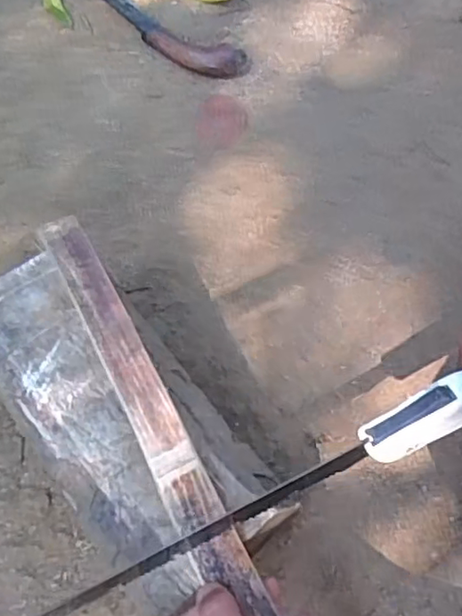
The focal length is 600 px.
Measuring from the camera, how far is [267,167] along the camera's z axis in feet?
2.426

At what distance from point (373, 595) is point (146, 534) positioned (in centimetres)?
21.6

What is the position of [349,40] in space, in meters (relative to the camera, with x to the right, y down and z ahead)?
(0.175, -0.395, 0.863)

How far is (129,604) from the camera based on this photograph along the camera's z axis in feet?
1.622

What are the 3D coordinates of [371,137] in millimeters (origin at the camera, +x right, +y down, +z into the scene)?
(184, -224, 771)

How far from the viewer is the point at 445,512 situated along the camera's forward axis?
1.774 ft

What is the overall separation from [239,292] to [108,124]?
11.49 inches

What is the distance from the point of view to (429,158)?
0.757m

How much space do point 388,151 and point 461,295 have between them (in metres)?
0.222

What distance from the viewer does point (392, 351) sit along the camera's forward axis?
62.0cm

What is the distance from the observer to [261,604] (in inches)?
14.89

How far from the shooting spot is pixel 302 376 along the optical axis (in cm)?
60.8

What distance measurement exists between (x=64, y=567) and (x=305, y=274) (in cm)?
36.8

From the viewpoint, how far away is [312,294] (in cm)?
65.3

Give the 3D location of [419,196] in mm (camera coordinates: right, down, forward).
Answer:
(231, -138, 724)

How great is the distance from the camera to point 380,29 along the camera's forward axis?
2.885ft

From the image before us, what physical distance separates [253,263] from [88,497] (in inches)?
12.84
